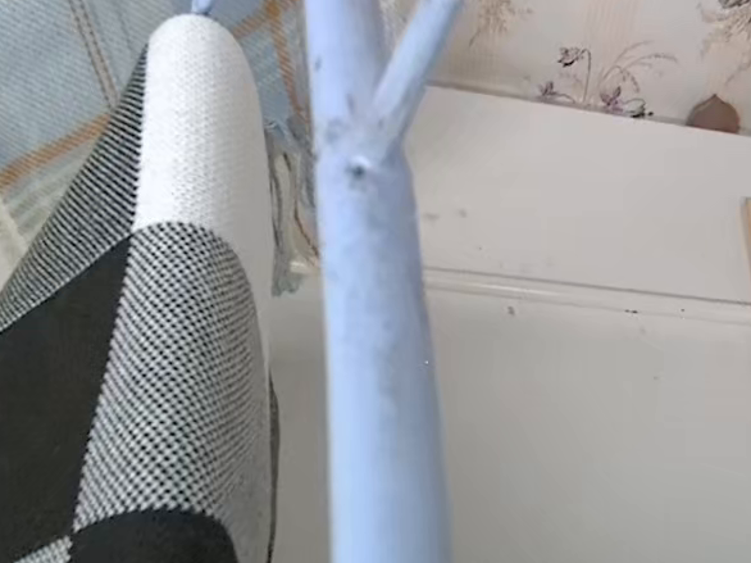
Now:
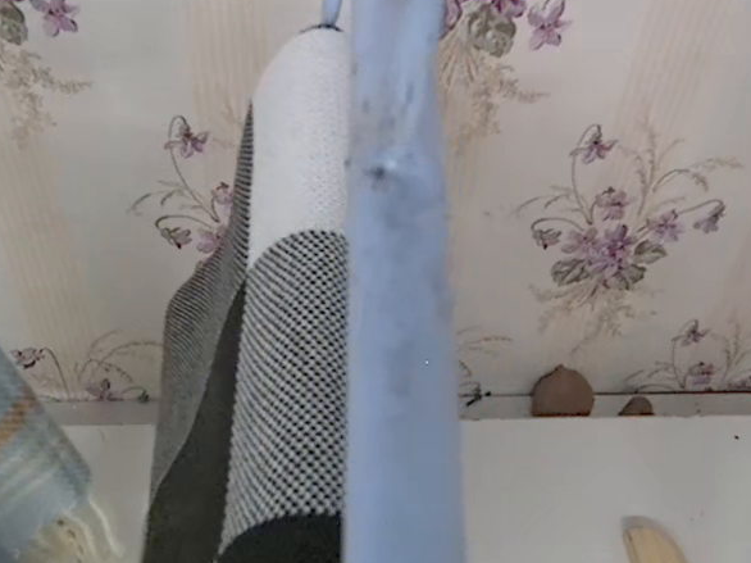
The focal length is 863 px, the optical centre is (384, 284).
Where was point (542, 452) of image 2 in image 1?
[686, 147]
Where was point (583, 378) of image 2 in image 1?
[733, 112]
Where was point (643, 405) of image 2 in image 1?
out of view
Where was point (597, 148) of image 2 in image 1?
out of view
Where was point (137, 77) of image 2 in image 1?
out of view
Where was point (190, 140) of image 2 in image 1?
out of view
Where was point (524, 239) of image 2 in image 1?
out of view
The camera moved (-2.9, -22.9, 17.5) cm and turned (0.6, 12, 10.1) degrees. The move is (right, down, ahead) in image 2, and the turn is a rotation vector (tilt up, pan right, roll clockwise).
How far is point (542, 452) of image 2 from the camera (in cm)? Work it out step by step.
Match in image 1: (686, 147)
Lens distortion: small, but non-square pixels can throw off triangulation
Estimated depth ≈ 57.0 cm
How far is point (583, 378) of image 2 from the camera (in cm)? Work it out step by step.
Match in image 1: (733, 112)
Lens distortion: small, but non-square pixels can throw off triangulation
Estimated depth ≈ 61.3 cm
